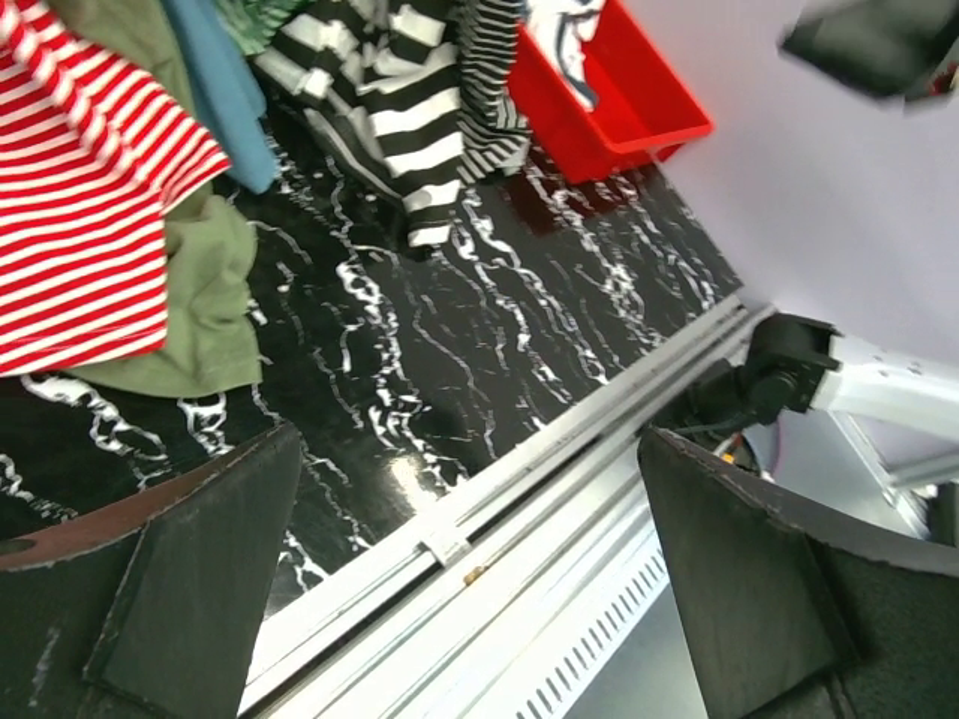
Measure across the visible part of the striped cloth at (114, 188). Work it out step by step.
Physical size: about 17.4 cm
Edges: (114, 54), (114, 357)
Size in the image = 357 - 54 = 303 px
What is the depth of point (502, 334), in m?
0.537
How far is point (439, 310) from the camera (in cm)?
50.9
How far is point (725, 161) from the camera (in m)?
0.828
